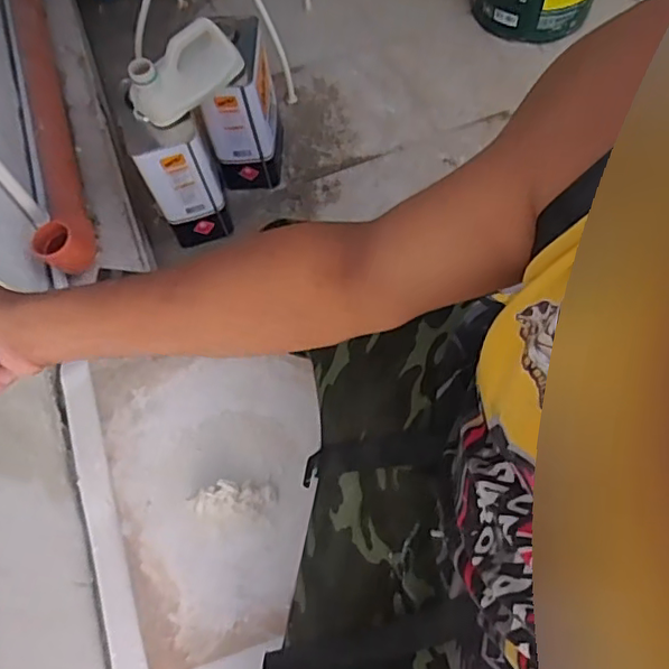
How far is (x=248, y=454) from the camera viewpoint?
0.86 meters

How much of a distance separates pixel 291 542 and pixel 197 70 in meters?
0.70

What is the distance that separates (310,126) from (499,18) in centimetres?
45.4

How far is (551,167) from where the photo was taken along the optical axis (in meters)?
0.27

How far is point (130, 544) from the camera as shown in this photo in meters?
0.83

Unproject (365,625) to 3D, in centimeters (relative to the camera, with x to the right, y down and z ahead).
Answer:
(3.3, 28.7, 61.6)

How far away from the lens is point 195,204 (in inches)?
41.58

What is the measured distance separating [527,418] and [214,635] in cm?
61.9

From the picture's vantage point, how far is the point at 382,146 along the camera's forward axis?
1.17m

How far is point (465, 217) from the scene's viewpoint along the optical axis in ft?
1.06

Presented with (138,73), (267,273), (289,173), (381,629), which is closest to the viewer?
(267,273)

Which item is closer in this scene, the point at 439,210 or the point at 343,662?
the point at 439,210

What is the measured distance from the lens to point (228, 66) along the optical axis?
38.16 inches

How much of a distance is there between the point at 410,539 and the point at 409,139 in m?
0.77

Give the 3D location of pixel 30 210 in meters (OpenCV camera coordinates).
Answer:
(-0.483, -0.199, 1.023)

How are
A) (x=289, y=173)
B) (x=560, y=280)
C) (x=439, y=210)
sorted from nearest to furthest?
(x=560, y=280)
(x=439, y=210)
(x=289, y=173)

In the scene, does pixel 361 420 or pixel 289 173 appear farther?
pixel 289 173

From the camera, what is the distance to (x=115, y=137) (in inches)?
47.63

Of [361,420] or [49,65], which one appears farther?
[49,65]

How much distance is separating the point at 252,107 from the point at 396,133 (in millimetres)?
276

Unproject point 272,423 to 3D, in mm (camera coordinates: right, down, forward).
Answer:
(-82, 122, 865)

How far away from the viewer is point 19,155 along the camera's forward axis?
1051 mm

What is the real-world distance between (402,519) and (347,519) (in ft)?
0.19
